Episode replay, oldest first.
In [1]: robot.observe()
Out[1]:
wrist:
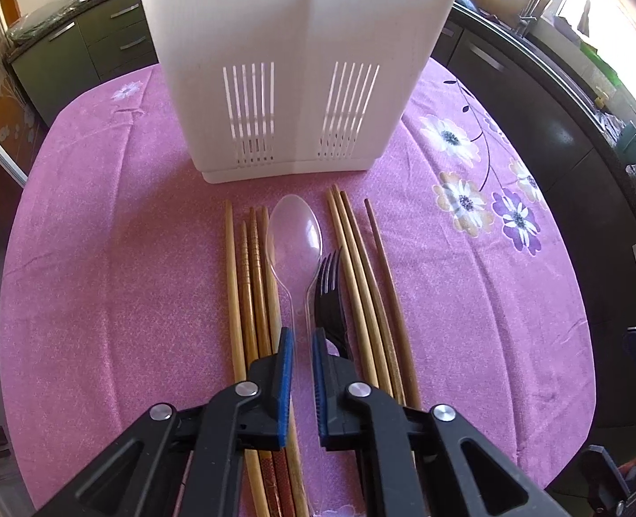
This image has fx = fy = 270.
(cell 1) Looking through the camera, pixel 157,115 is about 21.2 cm away.
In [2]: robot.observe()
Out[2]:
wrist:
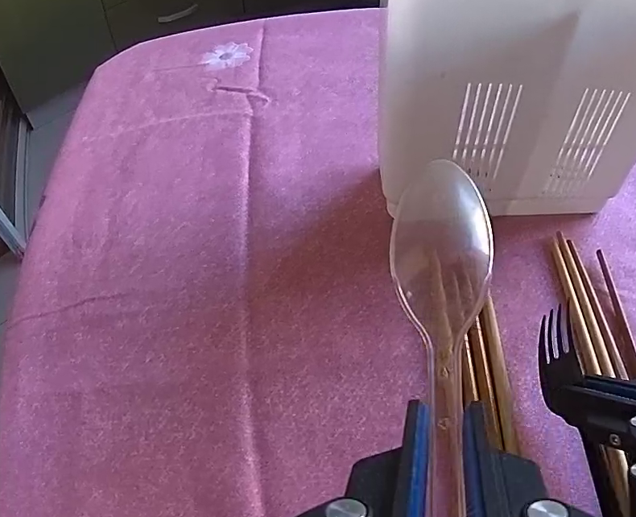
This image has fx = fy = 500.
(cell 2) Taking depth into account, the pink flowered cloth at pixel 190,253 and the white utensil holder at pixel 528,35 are 19.9 cm apart.
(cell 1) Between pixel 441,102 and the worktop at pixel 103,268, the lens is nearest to the worktop at pixel 103,268.
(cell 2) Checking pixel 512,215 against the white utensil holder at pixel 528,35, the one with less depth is the white utensil holder at pixel 528,35.
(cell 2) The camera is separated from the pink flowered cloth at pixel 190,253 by 27.0 cm.
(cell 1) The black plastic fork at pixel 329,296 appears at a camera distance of 16.1 cm.
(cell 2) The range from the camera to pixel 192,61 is 38.3 cm.
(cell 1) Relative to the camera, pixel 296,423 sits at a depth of 13.3 cm.
